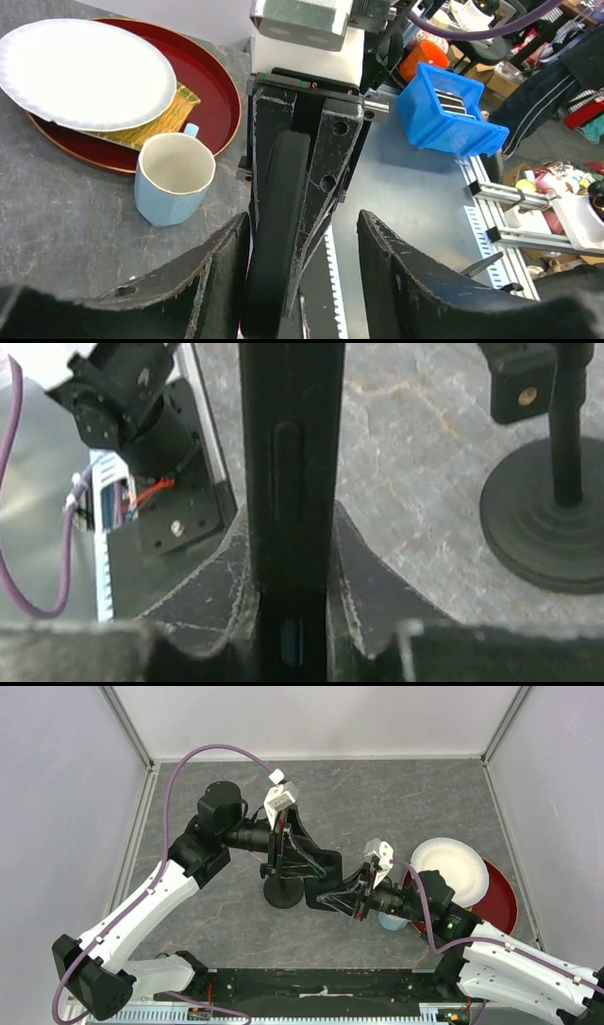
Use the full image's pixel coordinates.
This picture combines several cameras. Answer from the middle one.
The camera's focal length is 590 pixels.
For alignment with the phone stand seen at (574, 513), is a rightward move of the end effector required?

Yes.

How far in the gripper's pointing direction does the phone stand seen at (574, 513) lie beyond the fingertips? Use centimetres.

11.6

